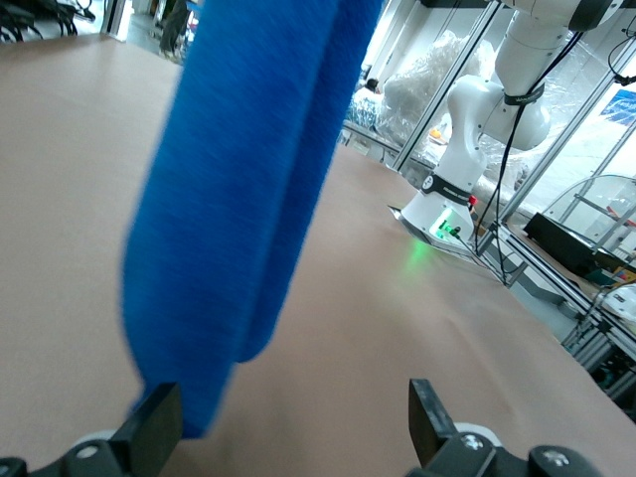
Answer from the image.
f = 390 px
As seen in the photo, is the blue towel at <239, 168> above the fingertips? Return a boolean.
true
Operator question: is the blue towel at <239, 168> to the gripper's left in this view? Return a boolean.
true
